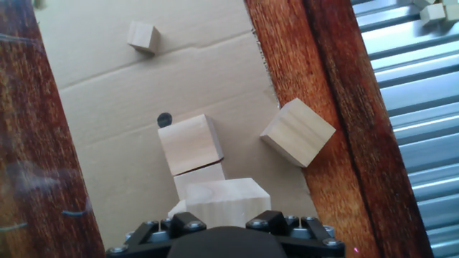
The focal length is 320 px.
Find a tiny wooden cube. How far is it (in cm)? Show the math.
Pixel: (144, 36)
Edges: (128, 33), (159, 40)
Apparent size = √((159 - 128)² + (40 - 33)²) = 32 px
True size ≈ 4.1 cm
Distance from the camera = focal length × true size / apparent size = 320 × 4.1 / 32 = 41.0 cm
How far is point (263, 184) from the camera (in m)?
0.437
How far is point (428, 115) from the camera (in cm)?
43.3
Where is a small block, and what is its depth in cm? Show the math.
Pixel: (191, 147)
Edges: (165, 152), (216, 135)
Apparent size = √((216 - 165)² + (152 - 135)²) = 54 px
True size ≈ 6.4 cm
Distance from the camera = focal length × true size / apparent size = 320 × 6.4 / 54 = 37.9 cm
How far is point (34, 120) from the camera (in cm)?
46.7
